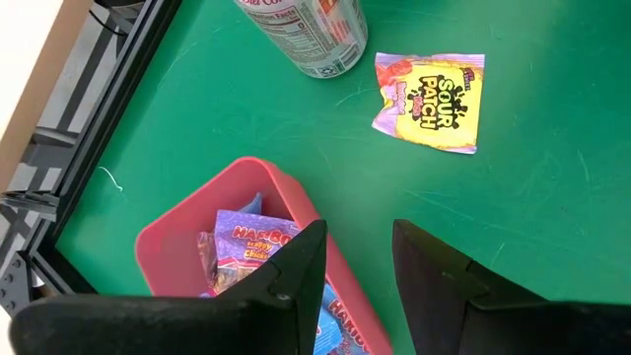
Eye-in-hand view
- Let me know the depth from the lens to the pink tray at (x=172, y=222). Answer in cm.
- 23.9 cm.
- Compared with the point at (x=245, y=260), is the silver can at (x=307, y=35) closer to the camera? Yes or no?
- Yes.
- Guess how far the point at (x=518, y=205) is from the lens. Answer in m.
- 0.223 m.
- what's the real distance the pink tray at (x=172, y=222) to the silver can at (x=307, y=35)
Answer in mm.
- 164 mm.
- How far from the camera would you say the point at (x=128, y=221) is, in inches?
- 12.8 in.
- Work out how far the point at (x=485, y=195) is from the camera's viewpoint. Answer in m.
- 0.229 m.
